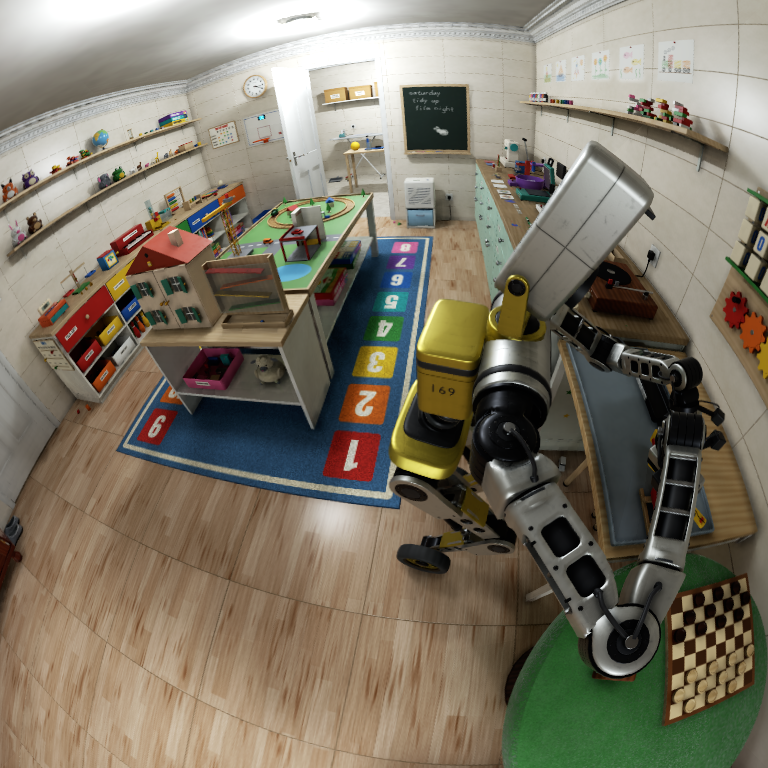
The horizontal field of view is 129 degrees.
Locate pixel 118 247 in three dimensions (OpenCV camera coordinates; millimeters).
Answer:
(-2381, -1224, 2236)

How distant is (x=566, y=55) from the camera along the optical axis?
56.98 inches

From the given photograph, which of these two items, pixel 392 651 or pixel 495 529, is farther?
pixel 392 651

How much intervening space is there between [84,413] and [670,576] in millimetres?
3320

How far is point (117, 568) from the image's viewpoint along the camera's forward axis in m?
1.228

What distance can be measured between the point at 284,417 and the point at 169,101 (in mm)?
4056

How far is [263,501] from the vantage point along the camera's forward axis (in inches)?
59.47

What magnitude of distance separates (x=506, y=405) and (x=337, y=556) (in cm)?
117.4

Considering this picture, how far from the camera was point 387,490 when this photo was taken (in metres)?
1.507

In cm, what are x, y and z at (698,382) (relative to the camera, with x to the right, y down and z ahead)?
(61.0, -0.3, 46.3)

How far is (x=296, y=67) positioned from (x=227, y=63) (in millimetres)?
816

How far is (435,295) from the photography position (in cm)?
256.2

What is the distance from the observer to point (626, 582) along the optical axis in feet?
0.929

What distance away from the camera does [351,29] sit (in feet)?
6.682

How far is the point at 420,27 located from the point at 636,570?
4075 millimetres

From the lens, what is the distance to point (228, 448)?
68.33 inches

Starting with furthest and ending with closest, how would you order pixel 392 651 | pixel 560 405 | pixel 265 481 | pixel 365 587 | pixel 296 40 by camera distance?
pixel 296 40
pixel 265 481
pixel 560 405
pixel 365 587
pixel 392 651

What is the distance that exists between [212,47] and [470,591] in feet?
13.637

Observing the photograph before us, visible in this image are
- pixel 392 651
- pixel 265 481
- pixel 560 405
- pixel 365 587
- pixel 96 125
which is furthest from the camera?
pixel 96 125

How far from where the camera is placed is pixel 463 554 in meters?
1.268

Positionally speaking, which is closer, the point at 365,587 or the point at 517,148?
the point at 365,587

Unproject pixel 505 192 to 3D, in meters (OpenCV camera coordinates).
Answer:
(0.860, -1.356, 2.050)

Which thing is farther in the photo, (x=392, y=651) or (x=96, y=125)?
(x=96, y=125)
